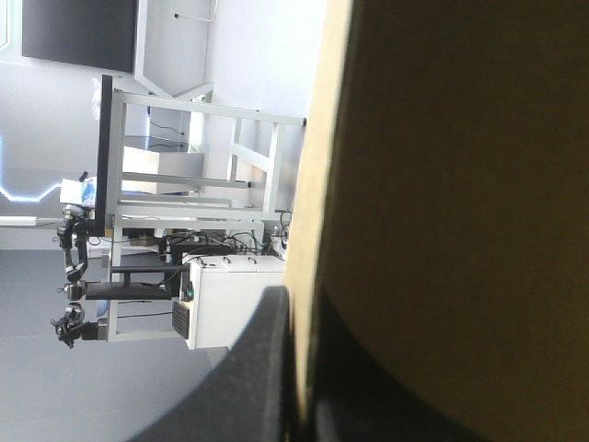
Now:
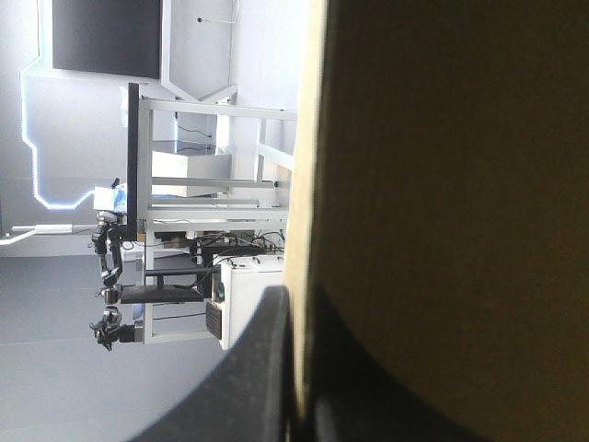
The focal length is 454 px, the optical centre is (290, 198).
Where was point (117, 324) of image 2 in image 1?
[80, 321]
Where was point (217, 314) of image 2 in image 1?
[185, 313]
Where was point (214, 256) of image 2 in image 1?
[184, 254]
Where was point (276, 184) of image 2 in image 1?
[249, 185]
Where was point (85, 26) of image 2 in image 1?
[57, 14]
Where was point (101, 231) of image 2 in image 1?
[67, 225]
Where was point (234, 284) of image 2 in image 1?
[203, 284]
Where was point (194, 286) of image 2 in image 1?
[162, 285]
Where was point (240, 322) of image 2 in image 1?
[209, 322]
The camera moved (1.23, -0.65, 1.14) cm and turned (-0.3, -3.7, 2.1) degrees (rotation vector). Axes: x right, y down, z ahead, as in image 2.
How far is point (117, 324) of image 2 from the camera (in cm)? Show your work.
Match in image 1: (80, 321)
Lens distortion: small
With the camera's turn undone = (80, 321) rotated by (0.3, 3.7, -2.1) degrees = (119, 322)
Parallax in x = 119 − 117 = 2 px, too small to triangulate
Depth ≈ 287.1 cm
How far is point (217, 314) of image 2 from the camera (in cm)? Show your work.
Match in image 1: (185, 313)
Lens distortion: small
With the camera's turn undone = (185, 313) rotated by (0.3, 3.7, -2.1) degrees = (220, 312)
Parallax in x = 220 − 217 = 3 px, too small to triangulate
Depth ≈ 271.6 cm
